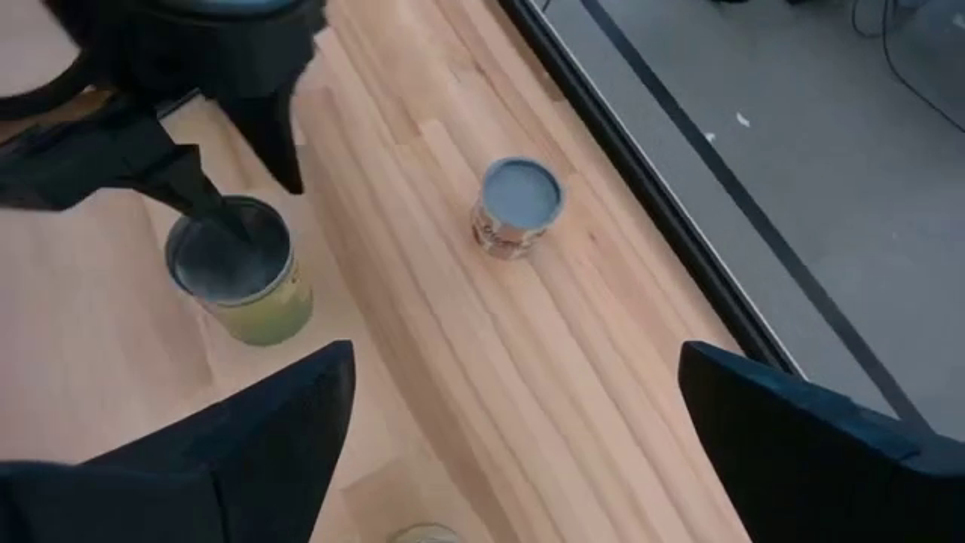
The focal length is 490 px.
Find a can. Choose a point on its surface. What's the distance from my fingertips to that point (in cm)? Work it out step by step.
Where the fingertips would meet: at (525, 359), depth ≈ 10.9 cm
Can: at (238, 273), depth ≈ 27.5 cm
Forward = object depth − fingertip depth = 27.5 − 10.9 = 16.6 cm
Right of the fingertips ≈ -14.5 cm
Down from the fingertips ≈ -2.0 cm
Straight-line distance = √(forward² + right² + down²) = √(16.6² + (-14.5)² + (-2.0)²) = 22.1 cm
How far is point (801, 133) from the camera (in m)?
1.746
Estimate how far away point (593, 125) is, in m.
0.479
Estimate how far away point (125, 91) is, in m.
0.212
